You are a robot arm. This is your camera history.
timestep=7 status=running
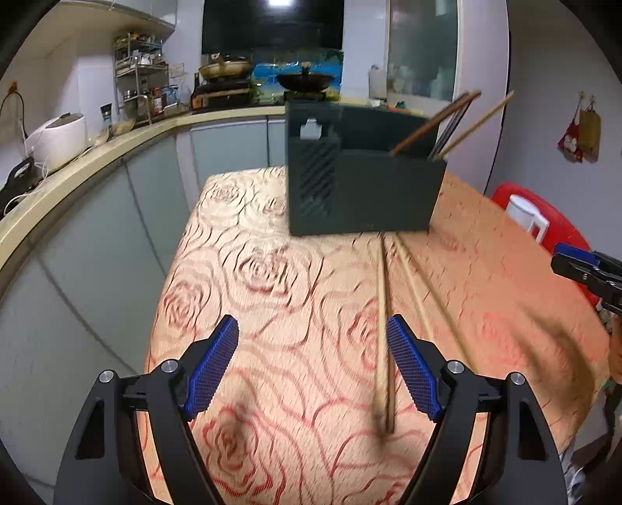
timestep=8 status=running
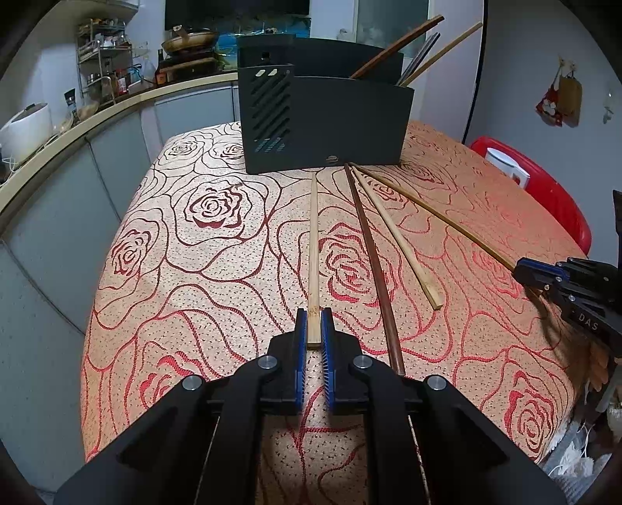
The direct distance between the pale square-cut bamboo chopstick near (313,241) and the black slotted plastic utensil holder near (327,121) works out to 15.0 cm.
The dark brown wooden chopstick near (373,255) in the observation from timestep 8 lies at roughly 17.4 cm from the camera.
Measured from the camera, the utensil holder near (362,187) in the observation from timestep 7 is 27.1 cm away.
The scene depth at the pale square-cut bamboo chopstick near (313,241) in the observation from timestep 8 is 18.5 cm.
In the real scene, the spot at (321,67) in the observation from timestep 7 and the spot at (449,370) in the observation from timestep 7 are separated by 168.8 cm, point to point.
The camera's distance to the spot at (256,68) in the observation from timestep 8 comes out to 17.4 cm.
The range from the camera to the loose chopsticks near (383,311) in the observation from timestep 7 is 21.7 cm.
